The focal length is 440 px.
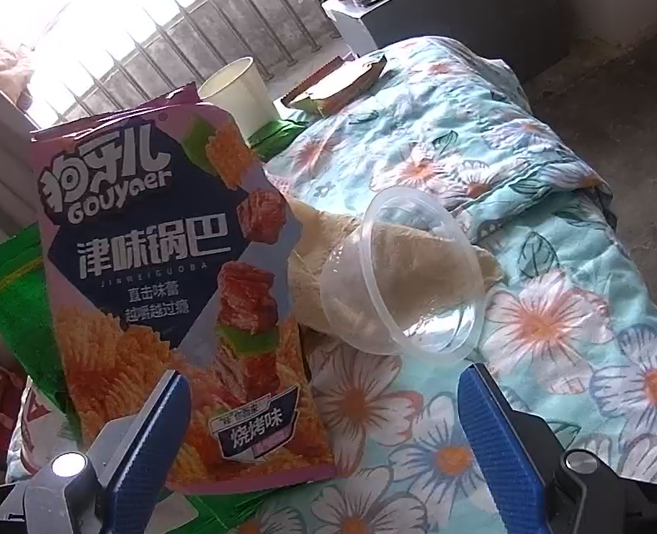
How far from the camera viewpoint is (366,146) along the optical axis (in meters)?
0.348

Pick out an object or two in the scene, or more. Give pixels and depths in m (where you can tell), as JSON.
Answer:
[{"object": "pink-and-blue snack bag", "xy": [181, 292], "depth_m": 0.199}, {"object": "quilt", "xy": [398, 509], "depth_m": 0.176}, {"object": "clear plastic cup", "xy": [398, 278]}]

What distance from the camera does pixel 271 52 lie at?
2.181 meters

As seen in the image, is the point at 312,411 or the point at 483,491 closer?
the point at 483,491

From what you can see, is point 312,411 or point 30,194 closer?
point 312,411

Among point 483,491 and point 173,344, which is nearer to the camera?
point 483,491

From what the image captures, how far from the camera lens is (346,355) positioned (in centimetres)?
25.0

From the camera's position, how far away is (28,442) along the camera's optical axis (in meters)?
0.287

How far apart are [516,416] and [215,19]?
2.399 meters

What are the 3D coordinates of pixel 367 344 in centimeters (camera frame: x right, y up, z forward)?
(1.9, -3.9, 22.0)

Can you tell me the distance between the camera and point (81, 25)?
181.9cm

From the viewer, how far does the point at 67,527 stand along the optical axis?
5.4cm

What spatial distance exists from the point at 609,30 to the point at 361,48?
0.749 metres

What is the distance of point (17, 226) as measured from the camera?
1.310 metres

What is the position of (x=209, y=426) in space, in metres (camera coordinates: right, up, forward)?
(-0.057, -0.077, 0.200)

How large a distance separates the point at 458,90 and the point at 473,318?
216 millimetres

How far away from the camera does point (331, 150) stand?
0.374 m

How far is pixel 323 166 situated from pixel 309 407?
0.216 meters
